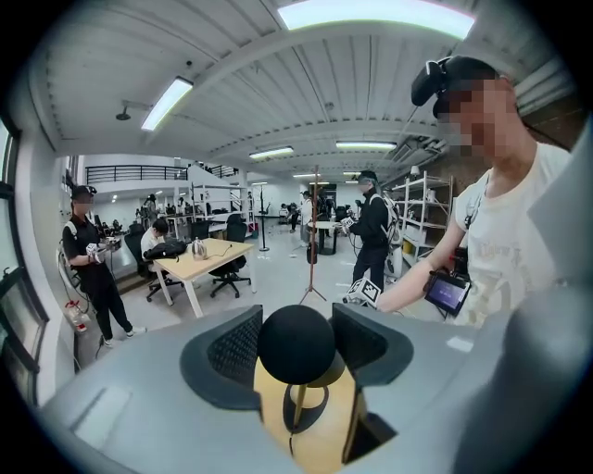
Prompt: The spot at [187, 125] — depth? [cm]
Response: Approximately 178.8 cm.

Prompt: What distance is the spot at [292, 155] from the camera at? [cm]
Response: Approximately 418.4 cm.

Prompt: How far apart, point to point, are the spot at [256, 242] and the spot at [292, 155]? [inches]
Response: Approximately 122.5 in.

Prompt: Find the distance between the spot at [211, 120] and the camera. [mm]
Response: Approximately 1869 mm.

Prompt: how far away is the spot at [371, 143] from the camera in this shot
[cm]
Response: Approximately 220.4 cm.

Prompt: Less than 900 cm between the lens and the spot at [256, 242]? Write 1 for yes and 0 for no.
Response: 1

